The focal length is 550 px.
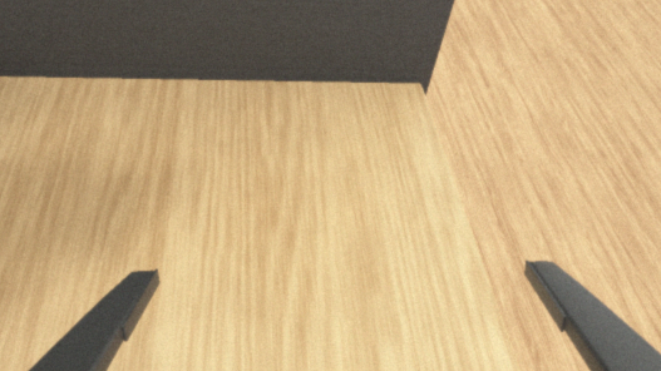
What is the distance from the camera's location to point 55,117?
0.582m

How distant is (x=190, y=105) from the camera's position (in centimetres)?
61.6

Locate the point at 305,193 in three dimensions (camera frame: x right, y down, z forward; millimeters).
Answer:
(-25, 8, 550)

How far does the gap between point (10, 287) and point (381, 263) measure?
0.311 meters

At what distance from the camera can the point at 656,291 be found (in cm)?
164.1

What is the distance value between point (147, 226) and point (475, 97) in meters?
1.854

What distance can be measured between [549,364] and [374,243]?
1147mm

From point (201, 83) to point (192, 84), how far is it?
0.010m

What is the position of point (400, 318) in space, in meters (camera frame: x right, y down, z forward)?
(0.059, 0.113, 0.470)

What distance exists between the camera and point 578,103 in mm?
2209

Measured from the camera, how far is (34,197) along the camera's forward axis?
1.677 ft

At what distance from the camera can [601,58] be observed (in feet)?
8.025

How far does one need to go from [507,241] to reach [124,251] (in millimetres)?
1422

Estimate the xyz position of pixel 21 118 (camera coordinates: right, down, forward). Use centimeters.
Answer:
(-32.2, -7.0, 57.5)

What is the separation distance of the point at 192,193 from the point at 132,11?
20.6cm

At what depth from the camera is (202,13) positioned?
582 mm

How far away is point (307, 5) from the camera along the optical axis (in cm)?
59.0

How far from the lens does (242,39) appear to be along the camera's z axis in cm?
61.2
